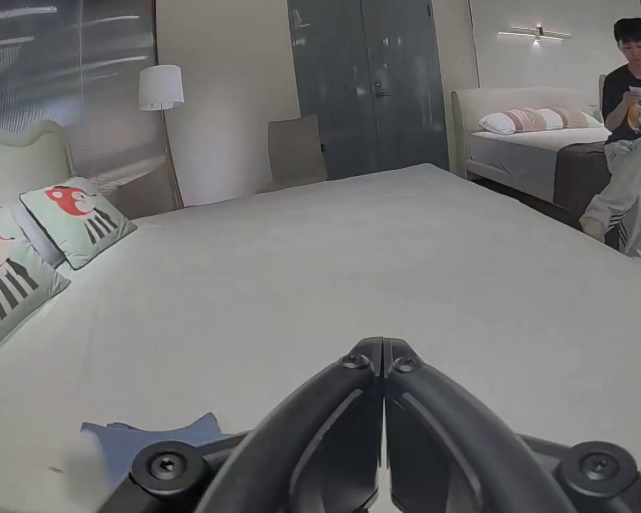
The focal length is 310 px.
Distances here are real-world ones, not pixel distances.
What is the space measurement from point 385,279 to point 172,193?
274.5 centimetres

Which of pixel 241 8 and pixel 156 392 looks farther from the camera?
pixel 241 8

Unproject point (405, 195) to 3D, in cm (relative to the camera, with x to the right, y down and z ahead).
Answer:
(28.5, -20.4, 99.1)

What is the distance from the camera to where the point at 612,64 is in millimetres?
2217

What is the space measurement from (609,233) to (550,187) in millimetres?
715

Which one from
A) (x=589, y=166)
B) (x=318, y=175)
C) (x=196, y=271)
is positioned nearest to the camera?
(x=196, y=271)

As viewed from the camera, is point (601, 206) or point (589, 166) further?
point (589, 166)

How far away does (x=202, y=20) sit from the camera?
2.283 metres

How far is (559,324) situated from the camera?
323mm

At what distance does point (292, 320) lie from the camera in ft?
1.615

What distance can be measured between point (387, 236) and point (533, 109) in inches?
109.45

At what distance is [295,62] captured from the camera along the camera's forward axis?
8.167 feet

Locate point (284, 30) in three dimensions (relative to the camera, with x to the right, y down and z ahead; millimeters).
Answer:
(-447, -2044, 2352)

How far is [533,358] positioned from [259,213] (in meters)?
0.992

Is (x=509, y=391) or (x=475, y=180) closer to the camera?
(x=509, y=391)

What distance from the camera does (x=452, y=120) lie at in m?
2.704

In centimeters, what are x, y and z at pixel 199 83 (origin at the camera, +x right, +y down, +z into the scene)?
(-124.2, -156.8, 253.6)

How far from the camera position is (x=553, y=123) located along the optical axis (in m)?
2.110

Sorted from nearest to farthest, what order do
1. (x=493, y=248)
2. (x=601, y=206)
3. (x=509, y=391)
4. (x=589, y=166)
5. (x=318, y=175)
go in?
(x=509, y=391) → (x=493, y=248) → (x=601, y=206) → (x=589, y=166) → (x=318, y=175)

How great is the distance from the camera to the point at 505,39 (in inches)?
89.63

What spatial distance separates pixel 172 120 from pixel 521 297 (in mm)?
3189

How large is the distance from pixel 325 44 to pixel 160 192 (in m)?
2.013

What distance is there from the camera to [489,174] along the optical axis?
7.525 feet
